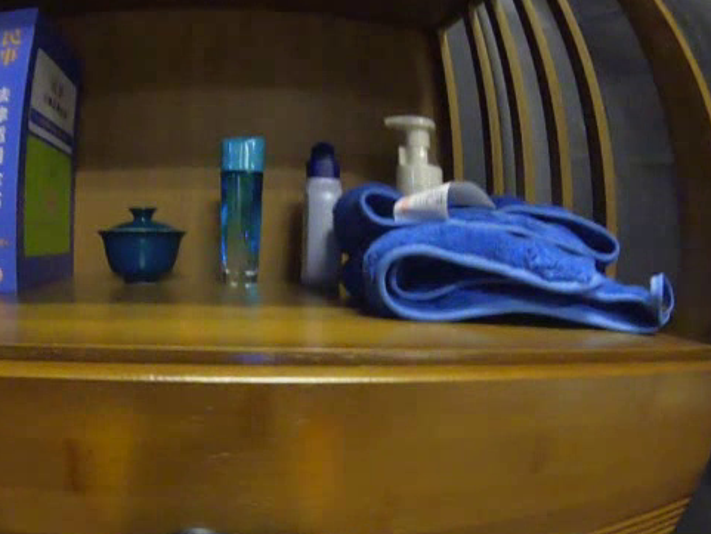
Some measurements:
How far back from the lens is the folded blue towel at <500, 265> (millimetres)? approx. 226 millimetres
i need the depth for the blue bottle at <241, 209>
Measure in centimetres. approx. 39.6 centimetres
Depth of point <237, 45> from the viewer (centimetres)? approx. 48.7 centimetres
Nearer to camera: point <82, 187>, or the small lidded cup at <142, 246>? the small lidded cup at <142, 246>
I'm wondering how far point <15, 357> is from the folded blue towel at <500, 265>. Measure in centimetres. approx. 20.4 centimetres
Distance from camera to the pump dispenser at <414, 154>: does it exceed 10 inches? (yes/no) yes
